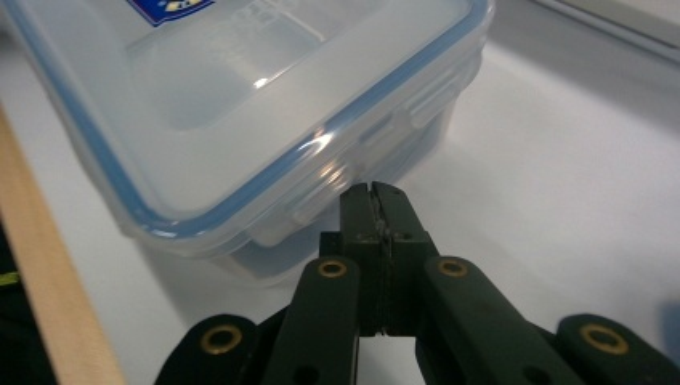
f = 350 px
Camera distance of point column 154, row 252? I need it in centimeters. That's 15.5 cm.
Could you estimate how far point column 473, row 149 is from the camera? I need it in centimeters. Its depth is about 15.9 cm.
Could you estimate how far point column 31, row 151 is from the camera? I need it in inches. Somewhere near 7.4 in.
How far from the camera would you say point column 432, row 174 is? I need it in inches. Depth: 6.2 in.
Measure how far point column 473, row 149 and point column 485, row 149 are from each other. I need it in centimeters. Roughly 0.5 cm in a straight line.
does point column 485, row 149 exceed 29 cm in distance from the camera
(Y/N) N
